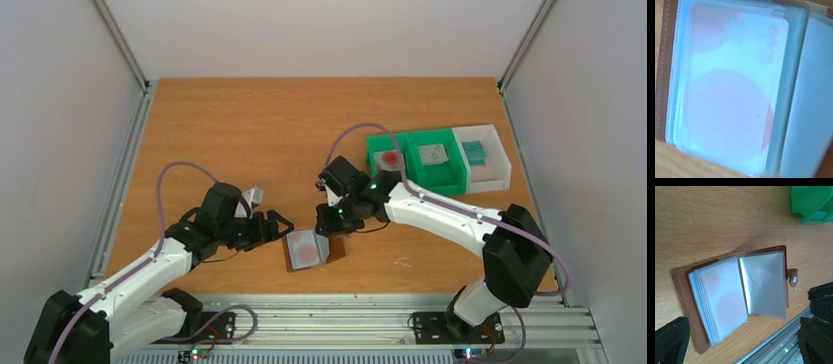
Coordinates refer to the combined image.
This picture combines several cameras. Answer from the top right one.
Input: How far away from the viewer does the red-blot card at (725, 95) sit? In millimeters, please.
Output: roughly 187 millimeters
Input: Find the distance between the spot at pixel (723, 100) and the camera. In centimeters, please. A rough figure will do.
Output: roughly 19 centimeters
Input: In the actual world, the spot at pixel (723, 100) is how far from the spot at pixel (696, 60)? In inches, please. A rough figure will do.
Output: roughly 1 inch
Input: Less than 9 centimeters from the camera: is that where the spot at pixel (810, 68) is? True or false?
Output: false
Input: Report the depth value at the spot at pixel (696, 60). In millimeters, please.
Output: roughly 189 millimeters
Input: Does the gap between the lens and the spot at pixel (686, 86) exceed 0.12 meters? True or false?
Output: true
